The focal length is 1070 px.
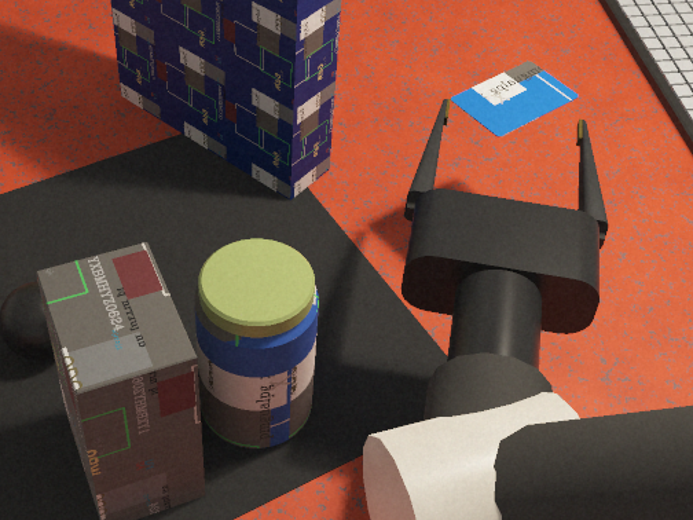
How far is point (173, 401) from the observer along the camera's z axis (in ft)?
2.045

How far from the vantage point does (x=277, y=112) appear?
2.792ft

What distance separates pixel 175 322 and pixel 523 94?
0.341 metres

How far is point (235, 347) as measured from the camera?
2.149ft

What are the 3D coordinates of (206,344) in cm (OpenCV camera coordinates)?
(-8.8, 5.3, 67.3)

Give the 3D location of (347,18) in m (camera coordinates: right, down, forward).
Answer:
(0.001, -0.250, 1.100)

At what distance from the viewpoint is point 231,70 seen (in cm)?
85.9

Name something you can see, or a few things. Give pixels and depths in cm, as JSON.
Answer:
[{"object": "jar", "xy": [256, 341], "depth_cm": 65.4}]

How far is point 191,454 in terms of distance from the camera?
672 millimetres

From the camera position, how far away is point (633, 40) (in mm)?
1080

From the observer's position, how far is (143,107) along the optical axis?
3.203 feet

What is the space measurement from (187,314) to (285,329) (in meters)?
0.186

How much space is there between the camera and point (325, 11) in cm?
79.9
